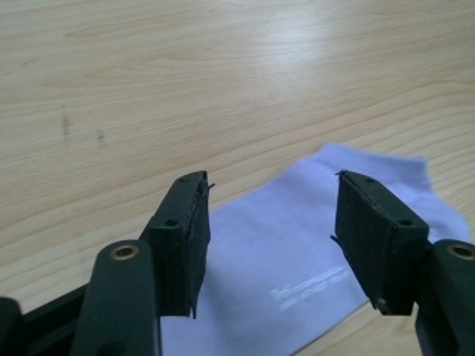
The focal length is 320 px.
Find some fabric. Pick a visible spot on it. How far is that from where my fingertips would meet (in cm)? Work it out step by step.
Where the fingertips would meet: at (268, 199), depth: about 11.4 cm
Fabric: at (281, 289), depth: about 15.7 cm
Ahead = object depth - fingertip depth = 15.7 - 11.4 = 4.3 cm
Right of the fingertips: about 1.0 cm
Down from the fingertips: about 4.7 cm
Distance = sqrt(ahead^2 + right^2 + down^2) = sqrt(4.3^2 + 1.0^2 + 4.7^2) = 6.4 cm
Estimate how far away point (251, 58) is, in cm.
25.7
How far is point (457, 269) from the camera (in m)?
0.061
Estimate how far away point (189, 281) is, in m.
0.076
